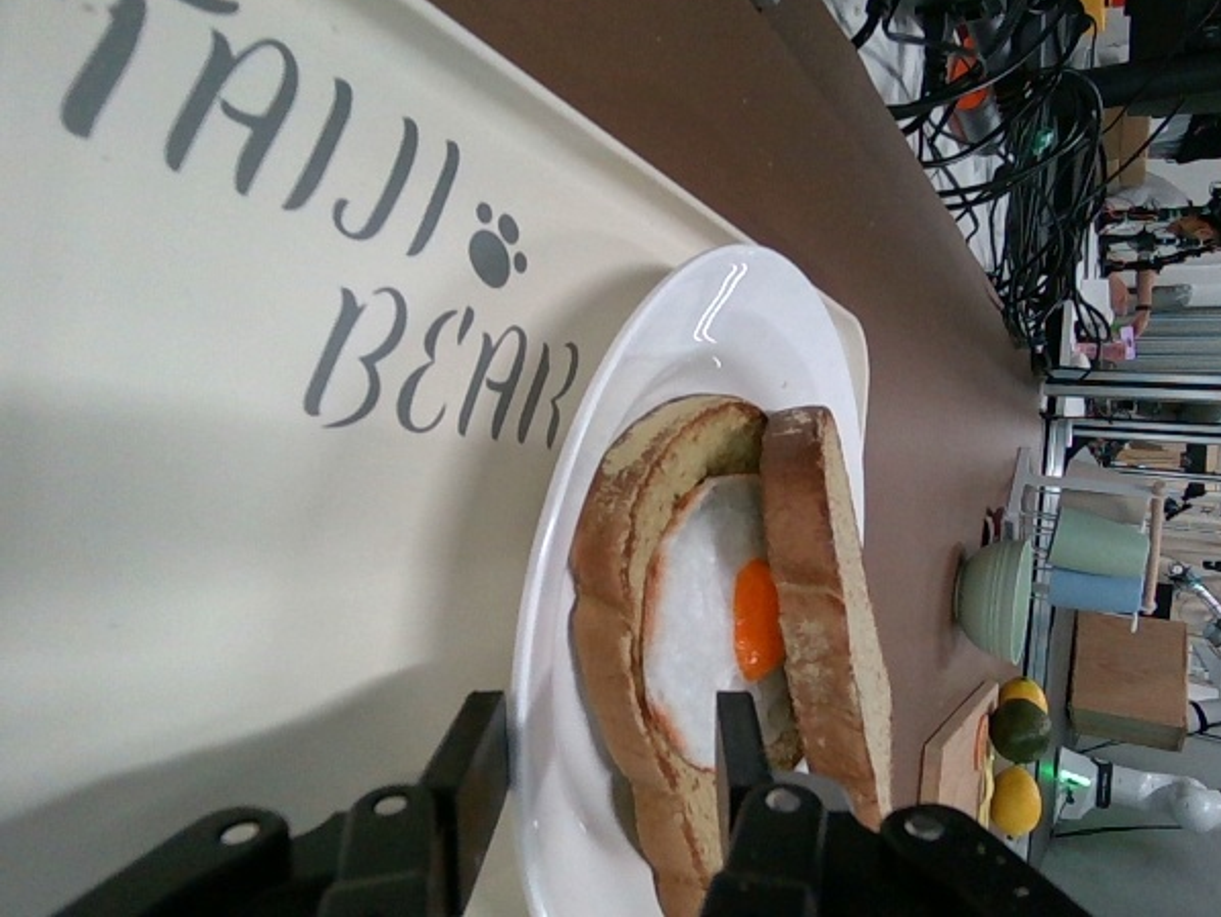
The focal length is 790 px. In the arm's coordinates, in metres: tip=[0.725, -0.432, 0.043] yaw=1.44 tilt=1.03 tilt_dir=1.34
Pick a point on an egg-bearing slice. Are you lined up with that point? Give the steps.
Egg-bearing slice: pixel (638, 613)
Going straight down, the gripper lands at: (542, 712)
Gap right in the image ≈ 0.024 m
Gap up in the image ≈ 0.016 m
Image right, in the arm's axes = (cos(yaw), sin(yaw)) = (cos(1.44), sin(1.44)) = (0.130, 0.991)
Image up, in the arm's axes = (-sin(yaw), cos(yaw)) = (-0.991, 0.130)
Move = gap right × image right + gap up × image up = 0.024 × (0.130, 0.991) + 0.016 × (-0.991, 0.130) = (-0.013, 0.026) m
New position = tip + move = (0.725, -0.432) + (-0.013, 0.026) = (0.712, -0.406) m
Distance to move = √((-0.013)² + 0.026²) = 0.029 m
Lined up (within 0.02 m)? 0.029 ≥ 0.02, so no
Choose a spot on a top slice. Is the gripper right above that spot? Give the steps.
Top slice: pixel (827, 591)
Going straight down, the gripper lands at: (542, 712)
Gap right in the image ≈ 0.066 m
Gap up in the image ≈ 0.013 m
Image right, in the arm's axes = (cos(yaw), sin(yaw)) = (cos(1.44), sin(1.44)) = (0.130, 0.991)
Image up, in the arm's axes = (-sin(yaw), cos(yaw)) = (-0.991, 0.130)
Move = gap right × image right + gap up × image up = 0.066 × (0.130, 0.991) + 0.013 × (-0.991, 0.130) = (-0.004, 0.067) m
New position = tip + move = (0.725, -0.432) + (-0.004, 0.067) = (0.721, -0.365) m
Distance to move = √((-0.004)² + 0.067²) = 0.067 m
Lined up (within 0.02 m)? 0.067 ≥ 0.02, so no
